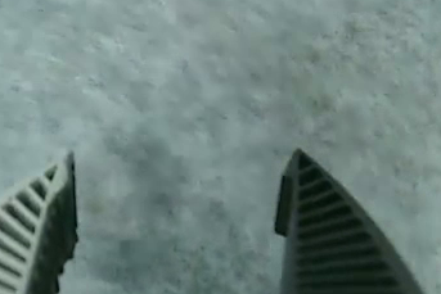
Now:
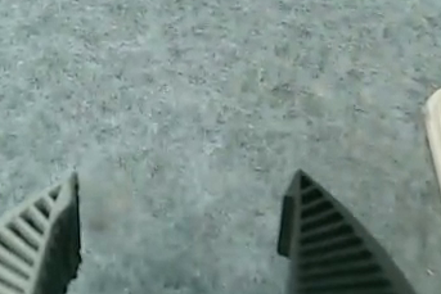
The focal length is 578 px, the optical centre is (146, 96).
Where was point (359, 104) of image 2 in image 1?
out of view
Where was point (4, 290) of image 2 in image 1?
on the gripper
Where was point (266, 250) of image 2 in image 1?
out of view
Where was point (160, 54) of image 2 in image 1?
[332, 32]
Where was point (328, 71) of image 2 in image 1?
out of view
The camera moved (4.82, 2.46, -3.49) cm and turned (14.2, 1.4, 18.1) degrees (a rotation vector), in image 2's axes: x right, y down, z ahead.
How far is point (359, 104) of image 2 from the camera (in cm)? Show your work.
In image 1: out of view, so can't triangulate
Depth ≈ 21.9 cm
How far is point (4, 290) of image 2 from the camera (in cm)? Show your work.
In image 1: it moves with the camera, so can't triangulate
Depth ≈ 9.5 cm
